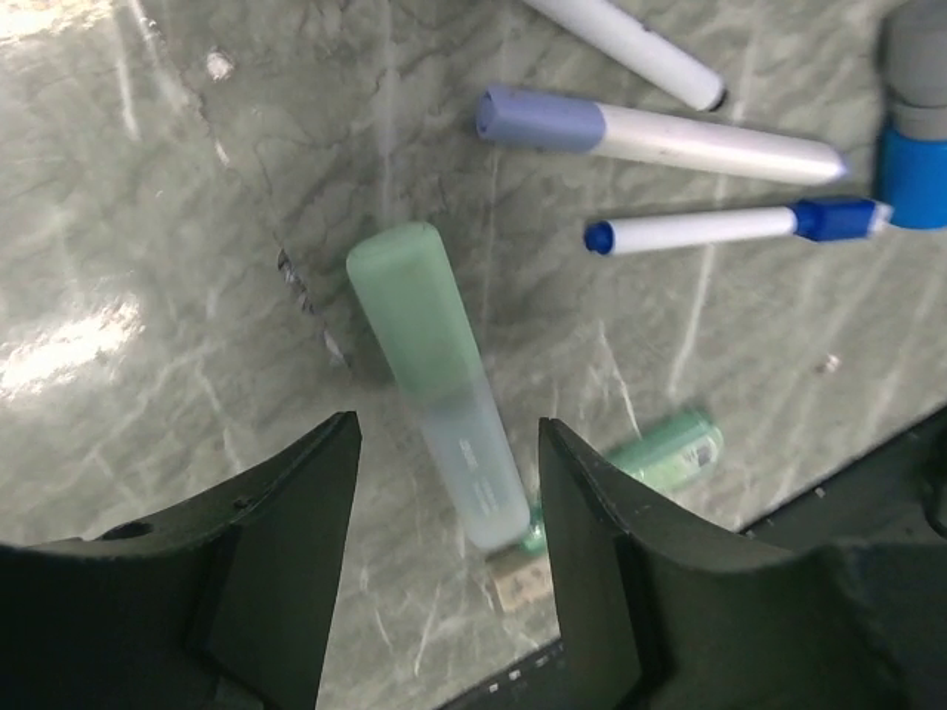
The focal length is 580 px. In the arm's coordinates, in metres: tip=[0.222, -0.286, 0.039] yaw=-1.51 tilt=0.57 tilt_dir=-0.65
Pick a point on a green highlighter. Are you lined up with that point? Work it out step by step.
Green highlighter: at (400, 269)
Spot straight below the gripper: (434, 406)
Error right in the picture ≈ -0.009 m
Error up in the picture ≈ 0.041 m
Picture right, in the arm's axes = (cos(yaw), sin(yaw)) = (cos(-1.51), sin(-1.51)) = (0.061, -0.998)
Picture up, in the arm's axes = (-sin(yaw), cos(yaw)) = (0.998, 0.061)
Move = error right · picture right + error up · picture up = -0.009 · (0.061, -0.998) + 0.041 · (0.998, 0.061) = (0.040, 0.011) m
Target = tip + move = (0.222, -0.286) + (0.040, 0.011) = (0.262, -0.275) m
Length of the move = √(0.040² + 0.011²) = 0.041 m
Lined up (within 0.02 m)? 0.041 ≥ 0.02, so no
